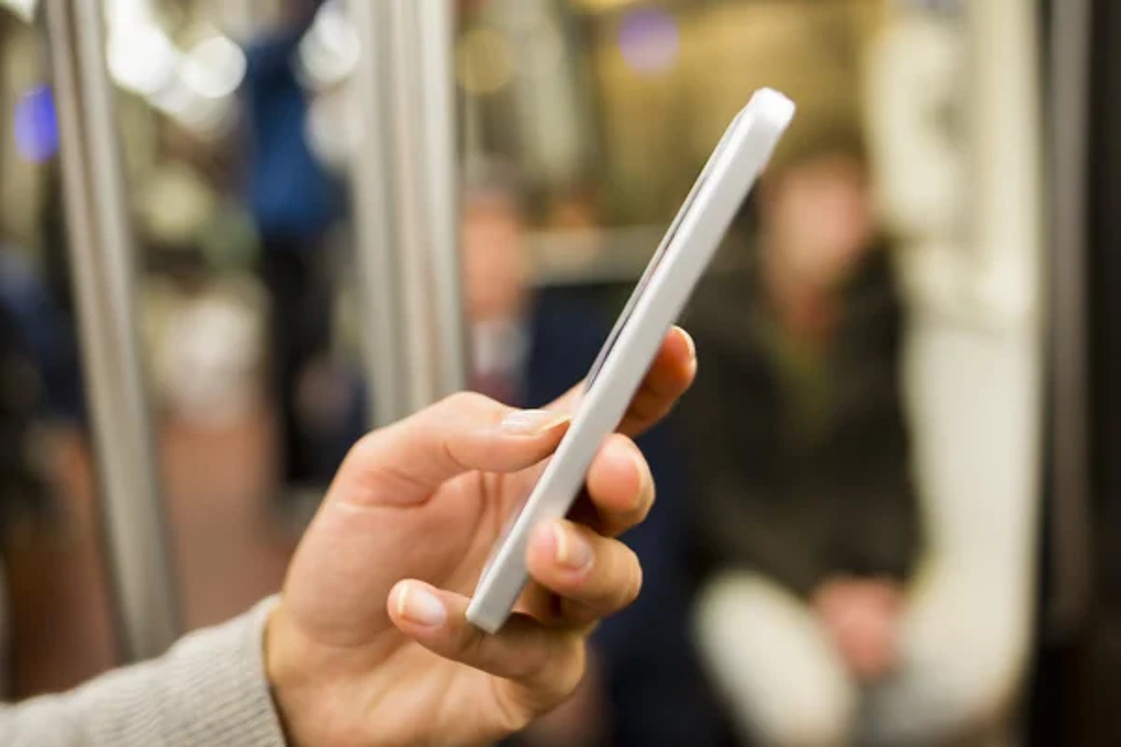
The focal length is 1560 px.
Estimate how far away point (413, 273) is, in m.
0.405
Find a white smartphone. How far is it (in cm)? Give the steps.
Location: (636, 340)
Edges: (475, 624), (778, 94)
Size in pixels = sqrt((778 - 475)**2 + (624 - 94)**2) = 610 px
Actual size ~ 13.3 cm
Depth = focal length * actual size / size in pixels = 1560 * 13.3 / 610 = 34.0 cm
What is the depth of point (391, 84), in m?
0.401
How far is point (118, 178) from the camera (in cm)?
40.2
